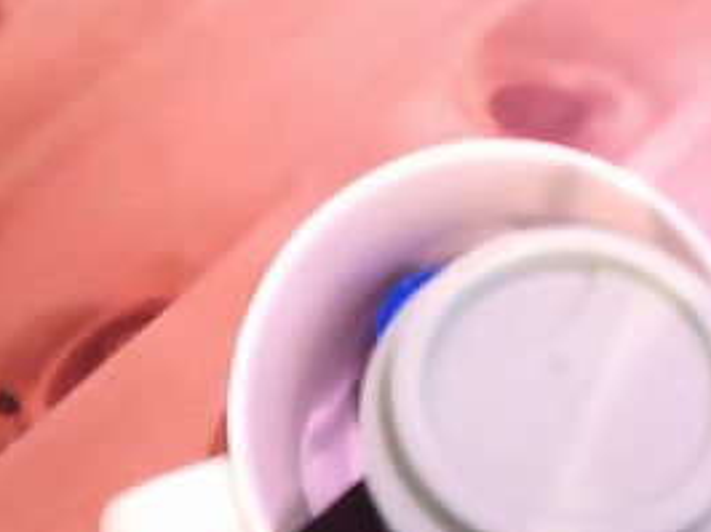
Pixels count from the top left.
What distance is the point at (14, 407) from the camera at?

About 10.9 inches.

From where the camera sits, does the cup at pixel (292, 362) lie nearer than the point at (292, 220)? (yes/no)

Yes.

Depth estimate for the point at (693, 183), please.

About 10.6 inches.

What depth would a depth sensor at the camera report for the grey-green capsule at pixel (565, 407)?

About 3.6 inches.

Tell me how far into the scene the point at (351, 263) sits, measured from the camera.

About 8.2 inches.

